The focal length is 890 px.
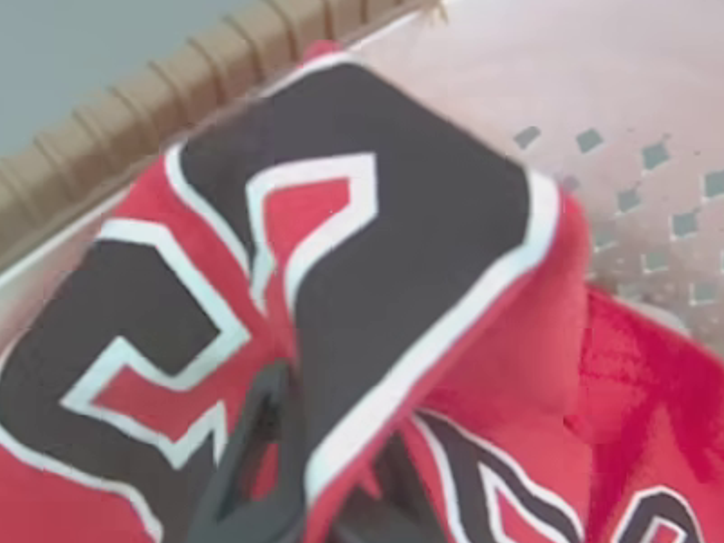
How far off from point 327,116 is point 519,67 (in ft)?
0.225

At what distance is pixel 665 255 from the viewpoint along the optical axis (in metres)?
0.191

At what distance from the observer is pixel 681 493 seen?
0.172 meters

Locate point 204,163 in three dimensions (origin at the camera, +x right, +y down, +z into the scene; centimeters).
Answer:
(-1.8, -1.2, 10.3)

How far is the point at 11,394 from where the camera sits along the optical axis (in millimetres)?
116

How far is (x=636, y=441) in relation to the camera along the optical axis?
17.6 centimetres

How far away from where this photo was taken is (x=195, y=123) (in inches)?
4.78

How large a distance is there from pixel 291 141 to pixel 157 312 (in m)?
0.029

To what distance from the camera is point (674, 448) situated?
0.176m

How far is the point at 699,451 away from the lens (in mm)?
176

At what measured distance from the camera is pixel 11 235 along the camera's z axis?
11.4 centimetres

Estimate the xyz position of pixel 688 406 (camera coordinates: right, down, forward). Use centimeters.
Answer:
(6.5, 2.7, 17.8)

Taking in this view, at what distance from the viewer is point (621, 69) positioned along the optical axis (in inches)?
6.20

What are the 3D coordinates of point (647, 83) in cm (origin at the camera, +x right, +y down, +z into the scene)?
(5.0, -3.3, 15.9)

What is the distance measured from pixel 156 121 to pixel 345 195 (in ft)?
0.130
